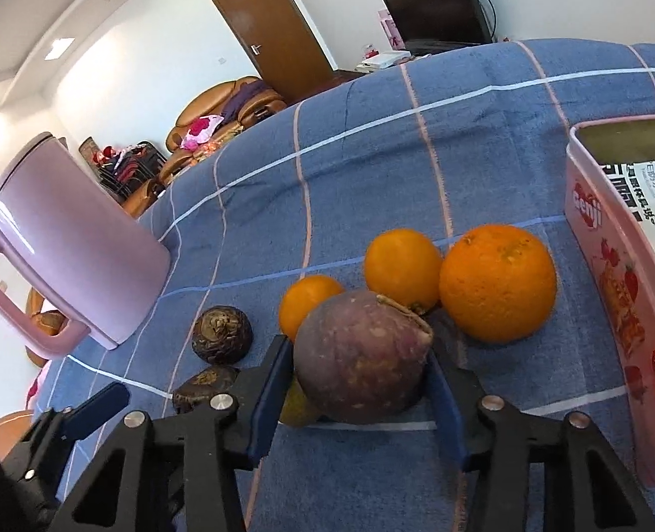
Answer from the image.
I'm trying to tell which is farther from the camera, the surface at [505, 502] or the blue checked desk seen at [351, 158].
I'd go with the blue checked desk seen at [351, 158].
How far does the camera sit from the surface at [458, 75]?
Estimated at 15.6 cm.
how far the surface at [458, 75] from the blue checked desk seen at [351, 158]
9.2 cm
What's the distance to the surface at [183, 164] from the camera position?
The depth is 275.6 cm.
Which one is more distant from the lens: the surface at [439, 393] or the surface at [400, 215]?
That would be the surface at [400, 215].
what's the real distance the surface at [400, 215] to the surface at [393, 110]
About 7.1 cm.
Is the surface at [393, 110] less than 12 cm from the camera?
No.
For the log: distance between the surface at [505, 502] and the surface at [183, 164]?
Best guess: 328.6 cm.
